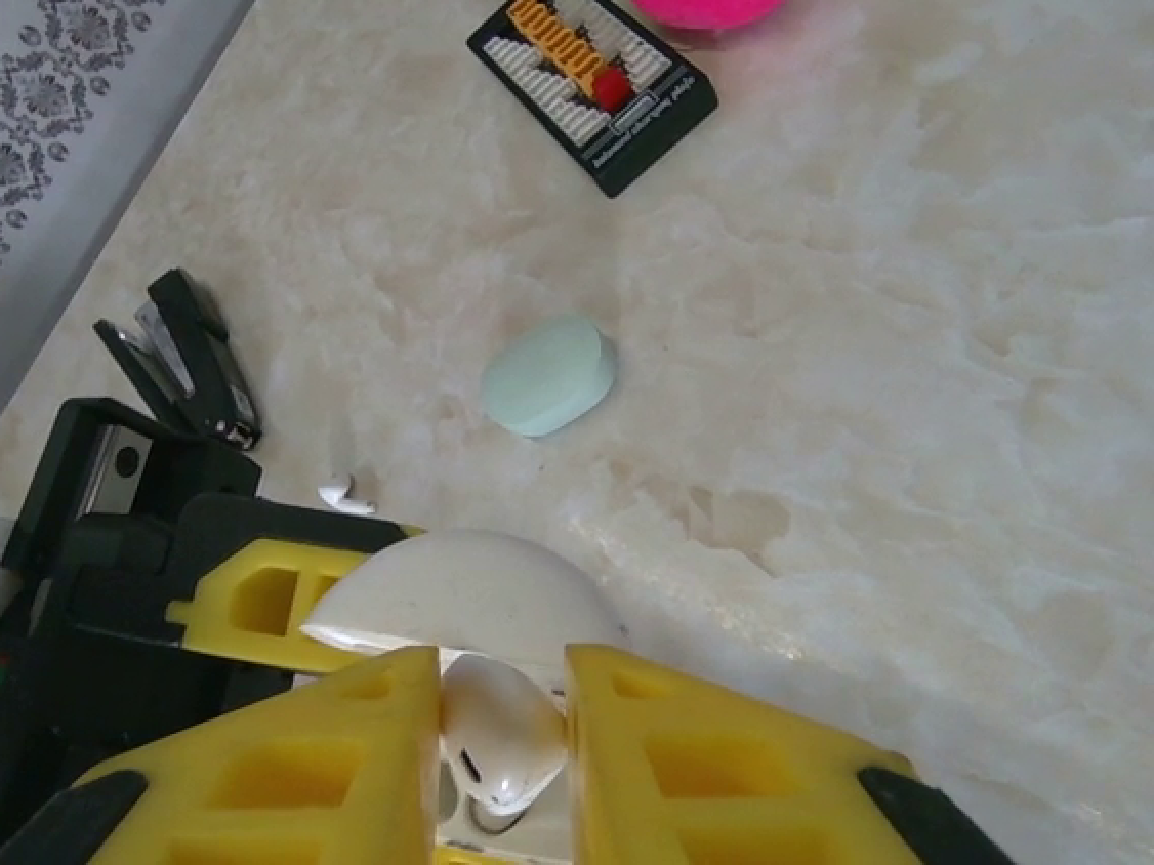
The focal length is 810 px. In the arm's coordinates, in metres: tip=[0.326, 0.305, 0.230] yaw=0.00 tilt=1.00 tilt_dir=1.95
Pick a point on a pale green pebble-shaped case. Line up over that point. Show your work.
Pale green pebble-shaped case: at (548, 376)
Going straight down, the gripper lands at: (504, 686)
Error right in the picture: about -0.084 m (measured parallel to the ground, though from here the point appears right of the landing spot)
Error up in the picture: about 0.140 m
Picture right, in the arm's axes = (cos(yaw), sin(yaw)) = (cos(0.00), sin(0.00)) = (1.000, 0.000)
Picture up, in the arm's axes = (-sin(yaw), cos(yaw)) = (0.000, 1.000)
Move = error right * picture right + error up * picture up = -0.084 * (1.000, 0.000) + 0.140 * (0.000, 1.000) = (-0.084, 0.140) m
New position = tip + move = (0.326, 0.305) + (-0.084, 0.140) = (0.242, 0.445) m
Distance to move = sqrt((-0.084)^2 + 0.140^2) = 0.163 m
Lined up before moving (within 0.02 m)? 0.163 >= 0.02, so no
